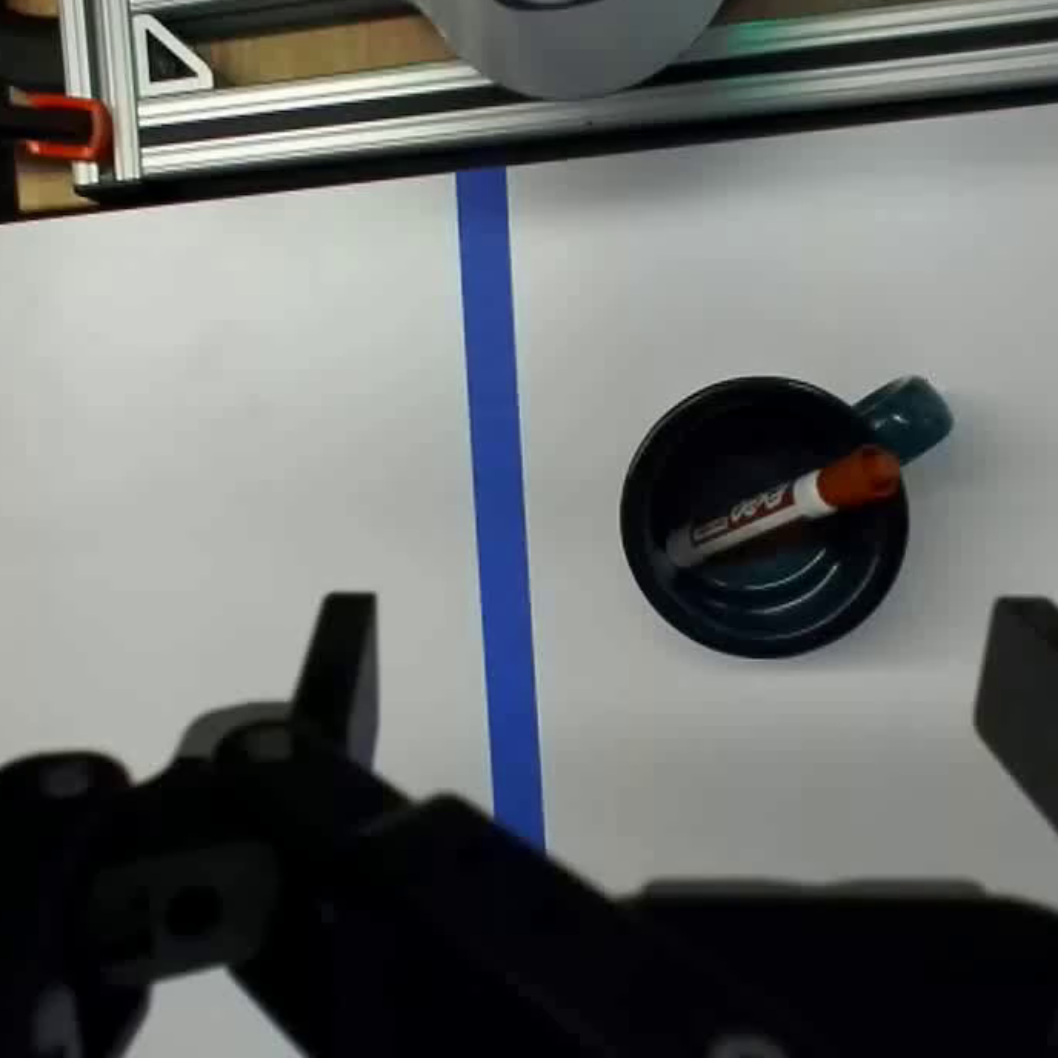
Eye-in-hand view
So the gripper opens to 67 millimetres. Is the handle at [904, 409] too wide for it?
nope

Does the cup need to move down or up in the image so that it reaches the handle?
up

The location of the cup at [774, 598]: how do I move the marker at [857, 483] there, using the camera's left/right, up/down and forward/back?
left 13 millimetres, down 44 millimetres and forward 56 millimetres

